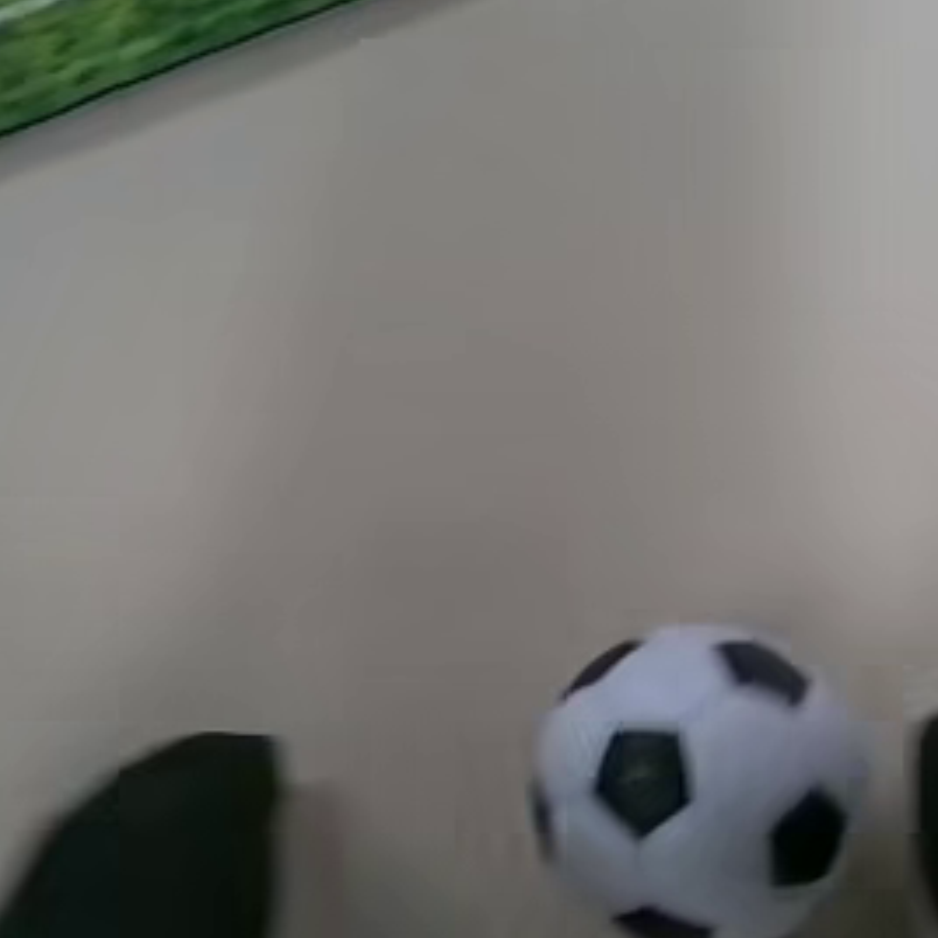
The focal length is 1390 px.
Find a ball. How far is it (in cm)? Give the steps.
Location: (698, 789)
Edges: (569, 688), (830, 889)
Apparent size = √((830 - 569)² + (889 - 688)²) = 329 px
Physical size ≈ 2.3 cm
Depth = focal length · physical size / apparent size = 1390 · 2.3 / 329 = 9.7 cm
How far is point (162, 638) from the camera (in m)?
0.116
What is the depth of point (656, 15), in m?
0.150
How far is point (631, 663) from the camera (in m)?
0.099
